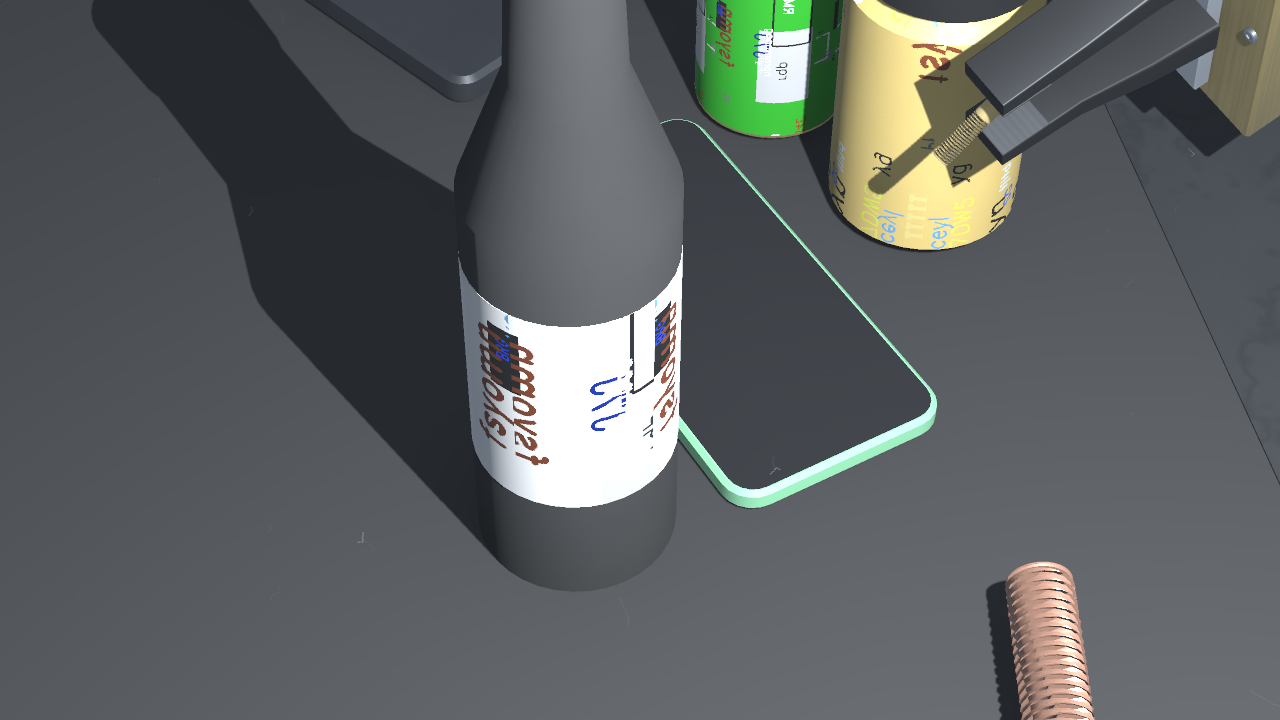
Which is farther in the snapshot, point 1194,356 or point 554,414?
point 1194,356

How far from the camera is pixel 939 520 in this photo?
72.5cm

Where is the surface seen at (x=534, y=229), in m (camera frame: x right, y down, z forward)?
(-0.026, -0.033, 0.600)

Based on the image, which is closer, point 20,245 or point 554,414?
point 554,414

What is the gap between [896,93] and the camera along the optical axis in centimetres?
74.7

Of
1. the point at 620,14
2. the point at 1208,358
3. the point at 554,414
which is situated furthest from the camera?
the point at 1208,358

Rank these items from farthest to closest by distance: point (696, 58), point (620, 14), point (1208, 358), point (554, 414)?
point (696, 58) > point (1208, 358) > point (554, 414) > point (620, 14)

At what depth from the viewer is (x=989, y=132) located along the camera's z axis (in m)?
0.71

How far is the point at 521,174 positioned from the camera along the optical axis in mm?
595

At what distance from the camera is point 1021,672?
0.66 meters

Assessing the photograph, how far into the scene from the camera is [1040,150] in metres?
0.83

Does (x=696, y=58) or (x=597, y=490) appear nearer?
(x=597, y=490)

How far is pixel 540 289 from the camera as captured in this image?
61.1 cm

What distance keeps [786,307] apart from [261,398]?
17.0 cm

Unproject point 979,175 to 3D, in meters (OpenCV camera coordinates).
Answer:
(0.109, -0.059, 0.772)

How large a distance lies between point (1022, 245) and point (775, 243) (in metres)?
0.08

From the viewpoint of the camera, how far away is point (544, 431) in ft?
2.14

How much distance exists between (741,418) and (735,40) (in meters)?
0.14

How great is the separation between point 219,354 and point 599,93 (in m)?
0.23

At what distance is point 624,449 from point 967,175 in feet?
0.57

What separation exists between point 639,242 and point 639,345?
0.125 feet

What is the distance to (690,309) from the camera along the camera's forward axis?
771 mm

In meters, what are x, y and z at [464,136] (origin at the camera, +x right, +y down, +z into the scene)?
(-0.061, -0.078, 0.838)
